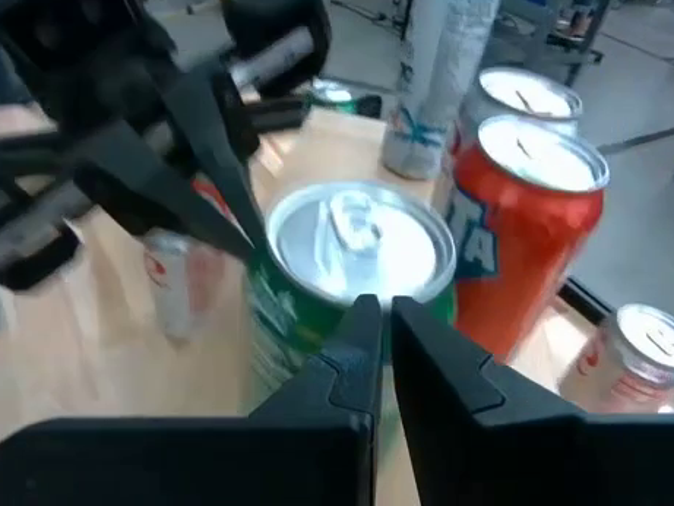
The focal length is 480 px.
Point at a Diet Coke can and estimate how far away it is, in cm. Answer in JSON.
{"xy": [638, 360], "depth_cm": 32.0}
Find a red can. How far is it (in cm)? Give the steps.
Position in the image: (531, 171)
Edges: (450, 195), (566, 264)
Size in pixels = √((566 − 450)² + (264 − 195)²) = 135 px
Actual size ≈ 5.5 cm
Depth = focal length × actual size / size in pixels = 480 × 5.5 / 135 = 19.6 cm
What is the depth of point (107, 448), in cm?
3.6
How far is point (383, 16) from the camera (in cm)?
410.9
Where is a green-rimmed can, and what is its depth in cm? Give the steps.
Position in the image: (361, 242)
Edges: (250, 308), (446, 226)
Size in pixels = √((446 − 250)² + (308 − 226)²) = 212 px
Actual size ≈ 6.0 cm
Depth = focal length × actual size / size in pixels = 480 × 6.0 / 212 = 13.6 cm
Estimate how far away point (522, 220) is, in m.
0.181
